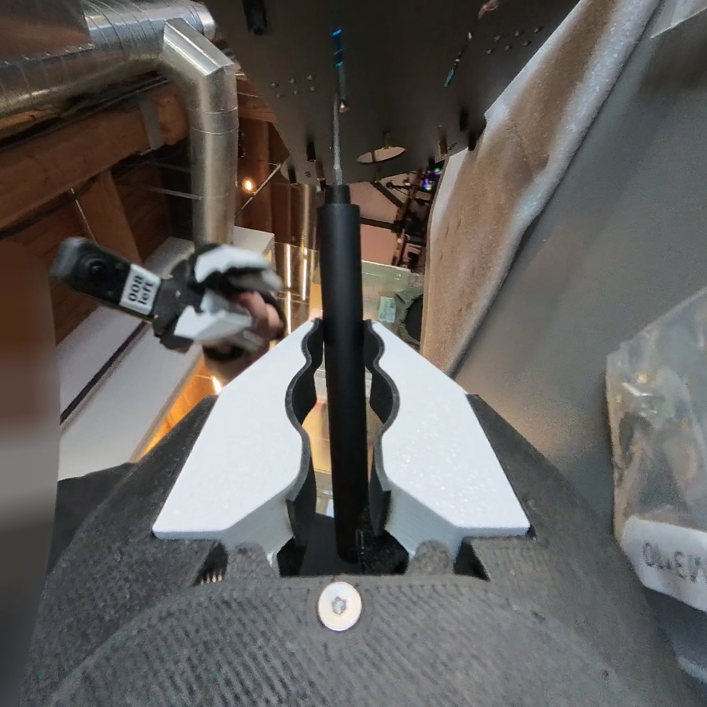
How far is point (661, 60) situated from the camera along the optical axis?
0.09 meters

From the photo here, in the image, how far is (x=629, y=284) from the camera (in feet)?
0.28

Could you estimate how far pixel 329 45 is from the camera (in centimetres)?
13.7

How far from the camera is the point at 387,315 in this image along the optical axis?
366.4 cm

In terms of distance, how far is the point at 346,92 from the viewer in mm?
176

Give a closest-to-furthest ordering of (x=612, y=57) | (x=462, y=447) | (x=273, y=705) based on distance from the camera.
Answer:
(x=273, y=705), (x=462, y=447), (x=612, y=57)

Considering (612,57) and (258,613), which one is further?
(612,57)

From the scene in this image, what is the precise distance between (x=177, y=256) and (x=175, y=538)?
13.779 feet

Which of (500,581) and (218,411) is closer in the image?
(500,581)

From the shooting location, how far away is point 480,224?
0.22 metres

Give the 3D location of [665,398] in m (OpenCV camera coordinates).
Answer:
(0.057, 0.008, 0.068)

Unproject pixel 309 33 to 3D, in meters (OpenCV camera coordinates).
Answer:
(-0.016, -0.113, 0.128)

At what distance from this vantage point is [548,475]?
0.07 metres

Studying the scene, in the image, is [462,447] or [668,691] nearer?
[668,691]

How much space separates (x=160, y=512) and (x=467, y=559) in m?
0.06

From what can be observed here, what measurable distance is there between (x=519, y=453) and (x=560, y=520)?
0.02 meters

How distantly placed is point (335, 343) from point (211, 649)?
0.345 feet

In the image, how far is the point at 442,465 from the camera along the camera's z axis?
7.6cm

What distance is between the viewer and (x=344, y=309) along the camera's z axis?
0.456 feet

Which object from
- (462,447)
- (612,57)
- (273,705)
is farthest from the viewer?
(612,57)

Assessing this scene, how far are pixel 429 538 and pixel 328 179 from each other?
1.002 ft

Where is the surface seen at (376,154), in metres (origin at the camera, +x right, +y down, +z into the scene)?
(0.019, -0.173, 0.318)

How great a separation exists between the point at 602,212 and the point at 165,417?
9.504 ft
